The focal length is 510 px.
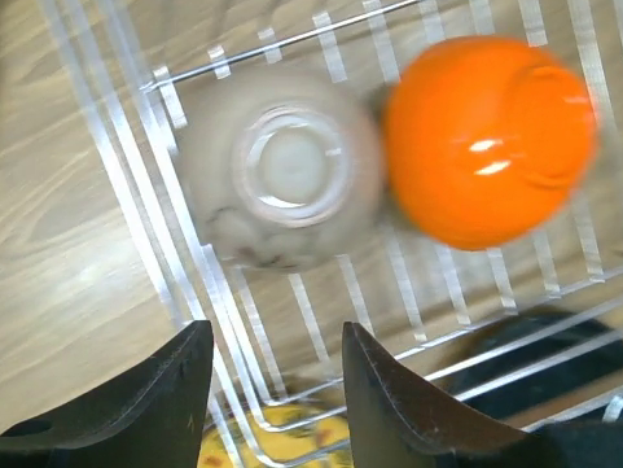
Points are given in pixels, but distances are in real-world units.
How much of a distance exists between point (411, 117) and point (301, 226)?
0.267ft

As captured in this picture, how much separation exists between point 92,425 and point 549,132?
0.236m

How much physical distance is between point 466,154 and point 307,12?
135 mm

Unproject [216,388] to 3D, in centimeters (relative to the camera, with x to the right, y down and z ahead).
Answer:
(-6.0, 9.8, 31.4)

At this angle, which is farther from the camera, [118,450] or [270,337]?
[270,337]

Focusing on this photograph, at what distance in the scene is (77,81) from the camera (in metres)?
0.292

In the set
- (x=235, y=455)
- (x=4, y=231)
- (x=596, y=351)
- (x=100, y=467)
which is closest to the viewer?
(x=100, y=467)

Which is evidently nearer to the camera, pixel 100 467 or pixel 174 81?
pixel 100 467

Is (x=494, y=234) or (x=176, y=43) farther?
(x=176, y=43)

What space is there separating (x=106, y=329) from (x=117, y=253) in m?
0.048

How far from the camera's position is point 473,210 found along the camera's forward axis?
25.6 cm

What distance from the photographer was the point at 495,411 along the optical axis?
33.8 cm

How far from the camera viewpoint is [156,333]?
0.308 m

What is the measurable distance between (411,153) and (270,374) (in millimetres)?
162

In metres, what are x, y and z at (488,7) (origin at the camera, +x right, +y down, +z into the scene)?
(0.110, -0.140, 0.325)

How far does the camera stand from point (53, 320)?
0.299 meters

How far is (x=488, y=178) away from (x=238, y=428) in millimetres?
212

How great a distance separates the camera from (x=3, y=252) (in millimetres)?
292

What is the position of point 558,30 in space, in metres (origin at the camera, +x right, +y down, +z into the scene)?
(0.157, -0.128, 0.332)

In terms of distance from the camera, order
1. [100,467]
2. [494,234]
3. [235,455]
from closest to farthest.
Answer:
[100,467], [494,234], [235,455]

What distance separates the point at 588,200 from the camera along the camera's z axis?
13.51 inches

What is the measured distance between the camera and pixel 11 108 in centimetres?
28.8

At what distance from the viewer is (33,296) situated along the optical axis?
0.296 m
